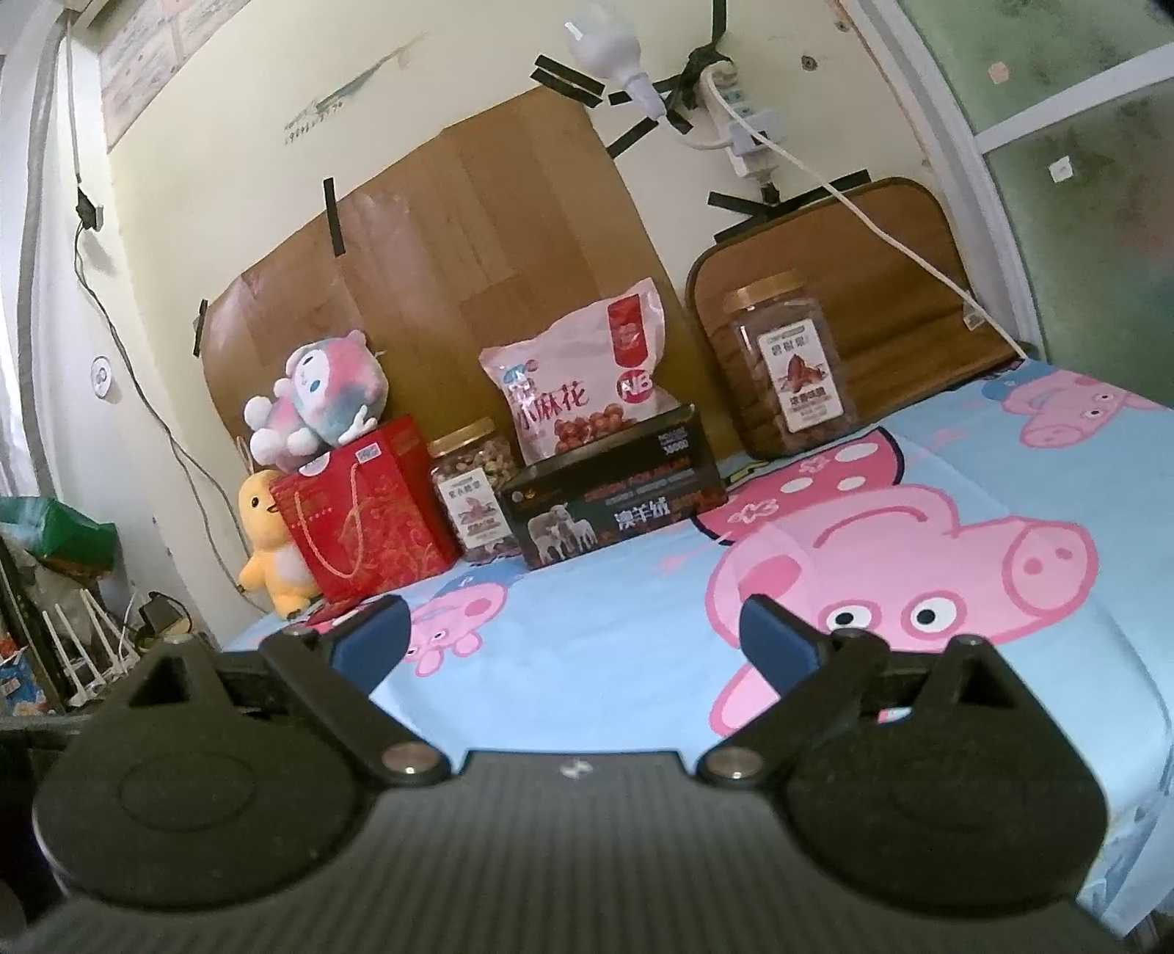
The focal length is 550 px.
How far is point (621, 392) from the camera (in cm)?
61.7
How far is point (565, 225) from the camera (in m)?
0.65
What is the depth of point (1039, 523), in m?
0.22
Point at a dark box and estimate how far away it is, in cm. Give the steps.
Pixel: (613, 503)
Endpoints: (513, 531), (711, 451)
Apparent size = √((711 - 513)² + (531 - 451)²) = 214 px
Physical size ≈ 19.9 cm
Distance from the camera = focal length · physical size / apparent size = 550 · 19.9 / 214 = 51.1 cm
